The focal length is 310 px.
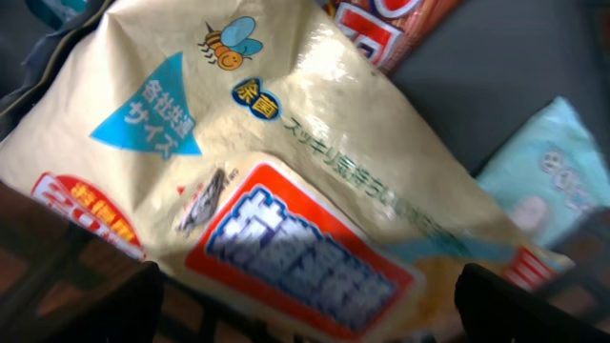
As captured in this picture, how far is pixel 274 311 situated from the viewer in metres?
0.117

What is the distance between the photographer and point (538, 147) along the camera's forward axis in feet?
0.591

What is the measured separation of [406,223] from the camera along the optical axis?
0.394 ft

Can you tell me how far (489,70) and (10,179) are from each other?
0.209m

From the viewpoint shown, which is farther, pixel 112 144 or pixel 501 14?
pixel 501 14

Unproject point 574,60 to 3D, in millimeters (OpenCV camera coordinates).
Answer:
(145, -61, 167)

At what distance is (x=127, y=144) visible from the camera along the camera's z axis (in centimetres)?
8.5

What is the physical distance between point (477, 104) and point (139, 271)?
6.99 inches

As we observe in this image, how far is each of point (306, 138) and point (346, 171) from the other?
19mm

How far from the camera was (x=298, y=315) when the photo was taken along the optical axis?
0.121 metres

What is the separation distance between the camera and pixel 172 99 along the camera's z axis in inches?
3.52

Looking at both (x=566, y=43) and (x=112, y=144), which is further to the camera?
(x=566, y=43)

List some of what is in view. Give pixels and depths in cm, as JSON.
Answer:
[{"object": "bag", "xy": [285, 171], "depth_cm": 10.4}, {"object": "pale blue pack", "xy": [547, 181], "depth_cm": 18.4}, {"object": "red pack", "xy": [382, 19], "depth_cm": 13.4}]

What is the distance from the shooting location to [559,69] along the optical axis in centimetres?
16.8

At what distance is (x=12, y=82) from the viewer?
134mm

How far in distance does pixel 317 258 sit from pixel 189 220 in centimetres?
4.8

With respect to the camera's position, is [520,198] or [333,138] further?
[520,198]

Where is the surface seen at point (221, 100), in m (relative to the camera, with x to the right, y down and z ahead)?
(-0.028, -0.023, 0.100)
